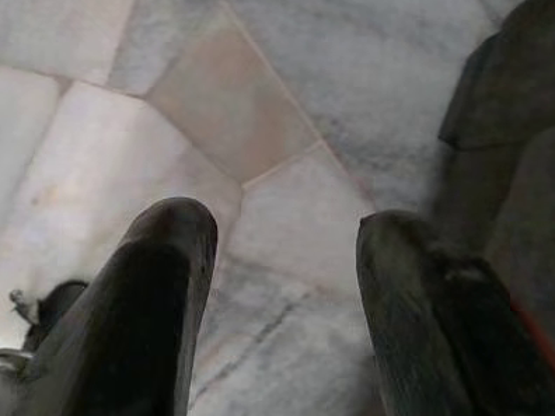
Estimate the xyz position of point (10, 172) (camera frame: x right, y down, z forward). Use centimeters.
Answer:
(-29.8, -3.8, 60.9)

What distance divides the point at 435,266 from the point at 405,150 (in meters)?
0.671

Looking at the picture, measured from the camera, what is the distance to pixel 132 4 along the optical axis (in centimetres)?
63.7

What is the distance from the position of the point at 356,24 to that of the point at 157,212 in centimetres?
66.6

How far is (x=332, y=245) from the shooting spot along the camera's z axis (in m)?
0.706

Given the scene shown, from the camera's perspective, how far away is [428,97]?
0.732 meters

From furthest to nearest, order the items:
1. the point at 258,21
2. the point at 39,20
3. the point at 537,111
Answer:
the point at 258,21
the point at 39,20
the point at 537,111

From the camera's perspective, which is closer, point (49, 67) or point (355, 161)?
point (49, 67)

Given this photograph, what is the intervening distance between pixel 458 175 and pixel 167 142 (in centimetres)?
33.2

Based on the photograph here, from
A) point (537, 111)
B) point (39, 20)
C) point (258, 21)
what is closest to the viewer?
point (537, 111)

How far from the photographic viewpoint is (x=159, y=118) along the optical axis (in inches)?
25.54

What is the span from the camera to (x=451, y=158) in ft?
2.437

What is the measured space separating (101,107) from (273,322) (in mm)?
328

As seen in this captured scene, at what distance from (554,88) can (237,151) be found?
1.105 ft

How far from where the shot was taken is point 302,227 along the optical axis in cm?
69.5

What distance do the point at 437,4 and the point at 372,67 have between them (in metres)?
0.125

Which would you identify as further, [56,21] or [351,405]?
[351,405]

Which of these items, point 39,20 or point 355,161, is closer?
point 39,20

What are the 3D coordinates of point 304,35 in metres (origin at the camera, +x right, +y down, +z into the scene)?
(0.033, -0.210, 0.689)

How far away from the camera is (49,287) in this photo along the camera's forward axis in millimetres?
621

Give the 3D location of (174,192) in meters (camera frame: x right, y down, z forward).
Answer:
(-0.121, -0.017, 0.655)

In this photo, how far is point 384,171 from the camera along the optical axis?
0.721 meters

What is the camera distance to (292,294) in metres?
0.694
